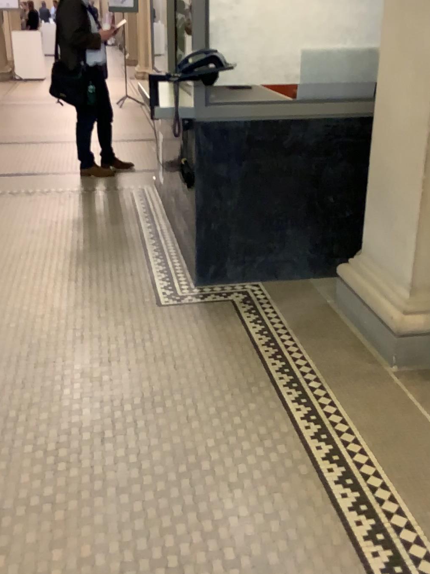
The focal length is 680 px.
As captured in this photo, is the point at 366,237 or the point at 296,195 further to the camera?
the point at 296,195

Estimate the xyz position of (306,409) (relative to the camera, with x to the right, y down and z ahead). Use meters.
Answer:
(0.35, 0.47, 2.63)

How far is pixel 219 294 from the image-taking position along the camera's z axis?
3678 mm

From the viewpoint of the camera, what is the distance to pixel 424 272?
9.54ft

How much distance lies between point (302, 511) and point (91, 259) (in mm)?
2439

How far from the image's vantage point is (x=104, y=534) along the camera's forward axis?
2.01 m

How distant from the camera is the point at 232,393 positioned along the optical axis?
275 centimetres

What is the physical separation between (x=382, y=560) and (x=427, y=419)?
0.77m

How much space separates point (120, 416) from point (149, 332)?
71 centimetres

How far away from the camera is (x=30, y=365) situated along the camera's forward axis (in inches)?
116

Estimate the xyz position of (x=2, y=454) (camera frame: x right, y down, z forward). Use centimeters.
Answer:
(-74, 58, 236)

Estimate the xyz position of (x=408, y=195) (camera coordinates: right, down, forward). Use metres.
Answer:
(0.82, -0.39, 2.86)

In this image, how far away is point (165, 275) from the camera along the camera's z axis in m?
3.88

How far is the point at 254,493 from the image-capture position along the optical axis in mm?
2192

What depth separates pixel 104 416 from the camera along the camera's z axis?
2.59 meters

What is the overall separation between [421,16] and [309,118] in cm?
97

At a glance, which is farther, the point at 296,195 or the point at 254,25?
the point at 296,195

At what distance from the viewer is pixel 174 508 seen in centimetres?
212

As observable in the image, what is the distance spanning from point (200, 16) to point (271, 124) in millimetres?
650

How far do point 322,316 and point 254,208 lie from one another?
0.71m
